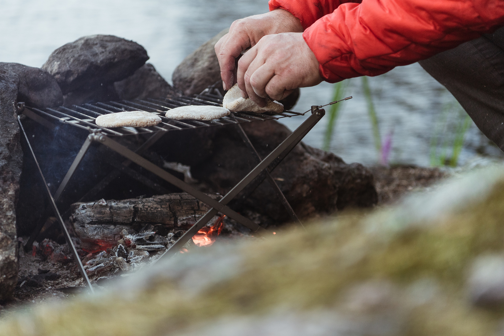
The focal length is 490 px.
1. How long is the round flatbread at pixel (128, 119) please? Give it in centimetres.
9.3
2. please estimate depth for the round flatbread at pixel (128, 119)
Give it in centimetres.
68.7
